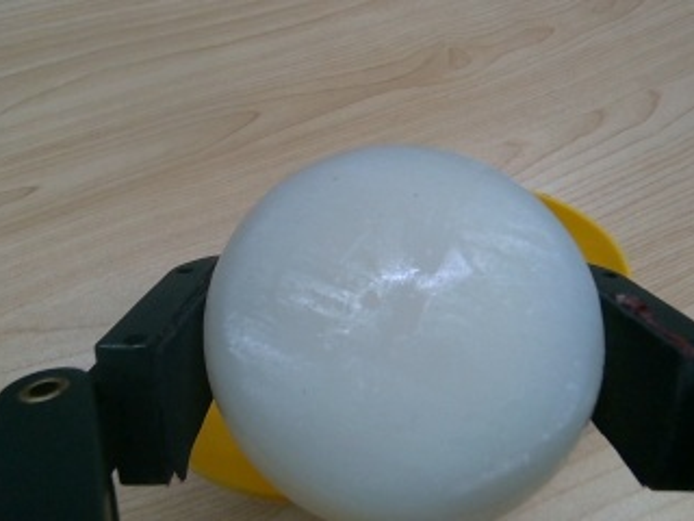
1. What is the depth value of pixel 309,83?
Roughly 22.6 centimeters
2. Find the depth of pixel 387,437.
Roughly 6.4 centimeters
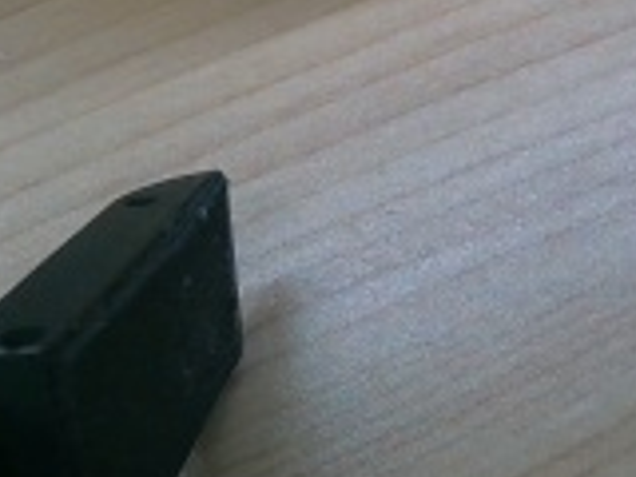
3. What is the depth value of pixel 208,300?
Roughly 8.7 centimeters
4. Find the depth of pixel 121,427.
Roughly 7.2 centimeters
